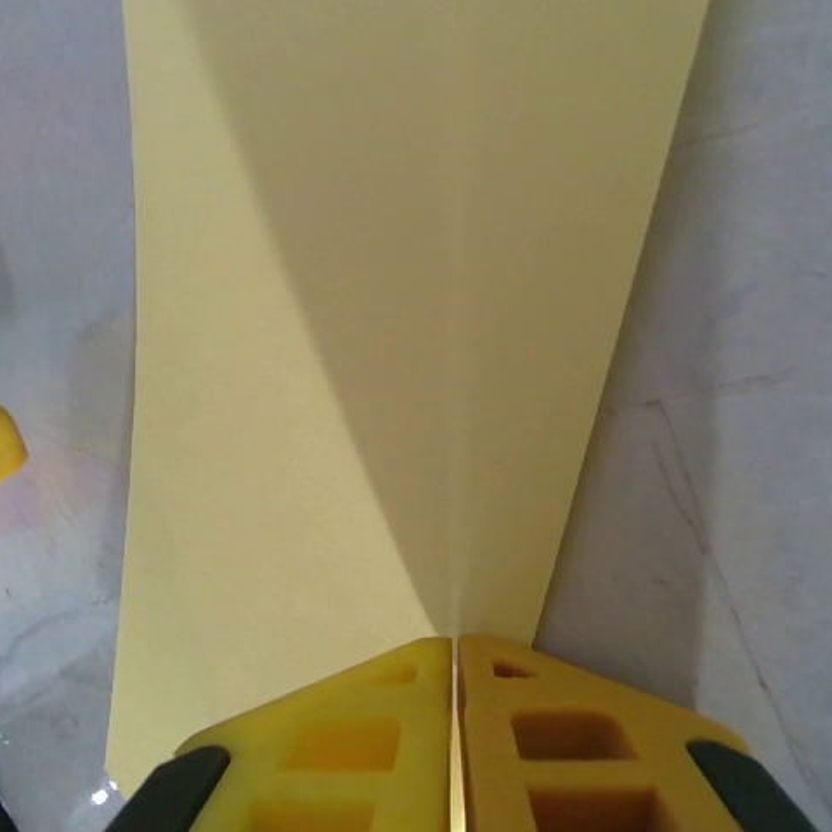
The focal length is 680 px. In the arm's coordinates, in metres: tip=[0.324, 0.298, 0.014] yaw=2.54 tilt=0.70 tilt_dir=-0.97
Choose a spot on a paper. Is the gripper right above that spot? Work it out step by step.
Paper: pixel (396, 195)
Where the gripper would land: (466, 666)
Gap right in the image ~ -0.007 m
Gap up in the image ~ 0.063 m
Image right, in the arm's axes = (cos(yaw), sin(yaw)) = (cos(2.54), sin(2.54)) = (-0.824, 0.566)
Image up, in the arm's axes = (-sin(yaw), cos(yaw)) = (-0.566, -0.824)
Move = gap right * image right + gap up * image up = -0.007 * (-0.824, 0.566) + 0.063 * (-0.566, -0.824) = (-0.030, -0.056) m
Target = tip + move = (0.324, 0.298) + (-0.030, -0.056) = (0.294, 0.242) m
Distance to move = sqrt((-0.030)**2 + (-0.056)**2) = 0.064 m
Lined up (within 0.02 m)? 0.064 >= 0.02, so no
